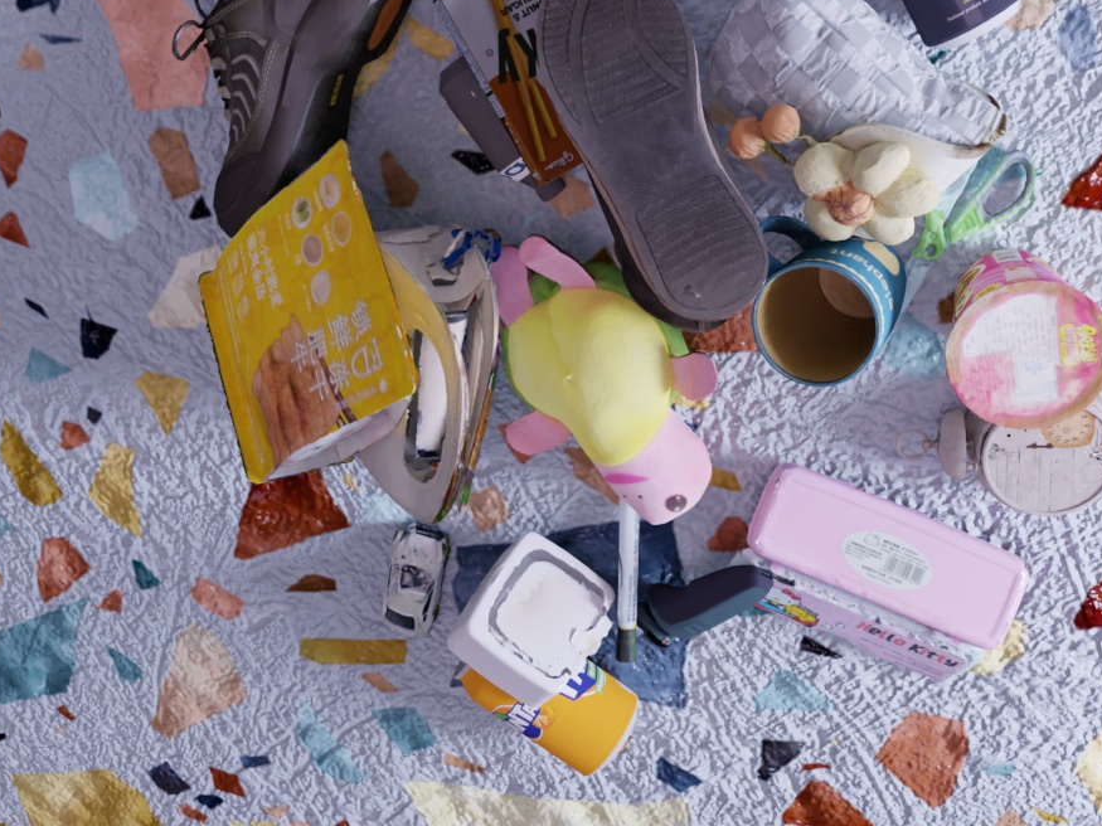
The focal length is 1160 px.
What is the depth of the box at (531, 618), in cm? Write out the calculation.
Opposite edges: (579, 560), (492, 684)
Real size across the line of sight: about 11.7 cm
Apparent size = sqrt((579 - 492)^2 + (684 - 560)^2) = 151 px
Distance from the camera = focal length * real size / apparent size = 1160 * 11.7 / 151 = 89.9 cm
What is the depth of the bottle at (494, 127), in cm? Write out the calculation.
Opposite edges: (443, 69), (549, 201)
Real size across the line of sight: about 11.5 cm
Apparent size = sqrt((549 - 443)^2 + (201 - 69)^2) = 169 px
Distance from the camera = focal length * real size / apparent size = 1160 * 11.5 / 169 = 78.9 cm
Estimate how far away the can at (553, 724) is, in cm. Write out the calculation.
Opposite edges: (464, 665), (605, 763)
Real size across the line of sight: about 14.2 cm
Apparent size = sqrt((605 - 464)^2 + (763 - 665)^2) = 172 px
Distance from the camera = focal length * real size / apparent size = 1160 * 14.2 / 172 = 95.8 cm
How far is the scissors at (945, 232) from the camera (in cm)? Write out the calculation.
Opposite edges: (1034, 187), (894, 328)
Real size across the line of sight: about 13.5 cm
Apparent size = sqrt((1034 - 894)^2 + (328 - 187)^2) = 199 px
Distance from the camera = focal length * real size / apparent size = 1160 * 13.5 / 199 = 78.7 cm
